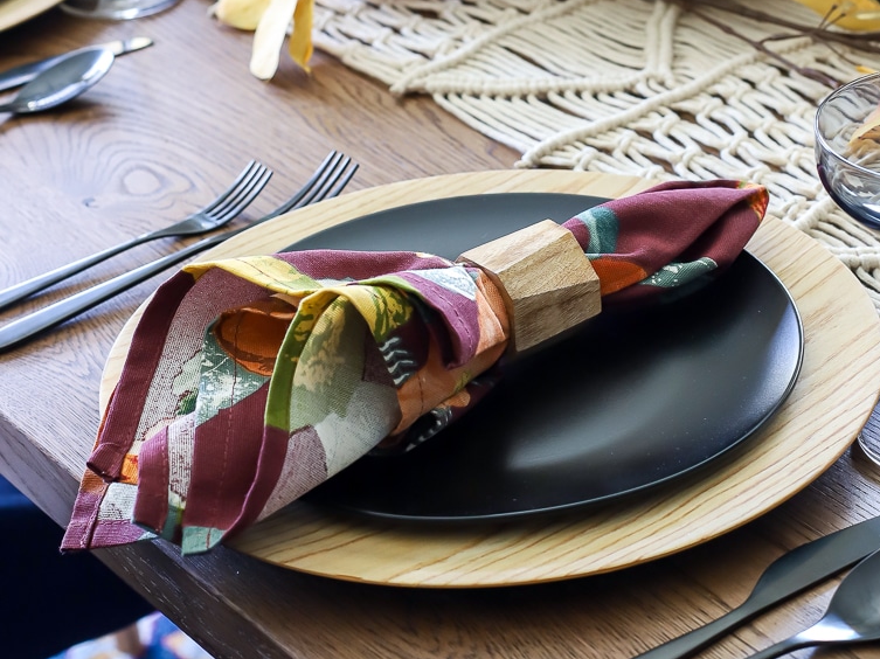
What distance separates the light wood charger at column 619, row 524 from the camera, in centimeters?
93.6
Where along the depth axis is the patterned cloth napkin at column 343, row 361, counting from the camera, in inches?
37.7
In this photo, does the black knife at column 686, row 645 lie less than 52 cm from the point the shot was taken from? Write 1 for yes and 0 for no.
0
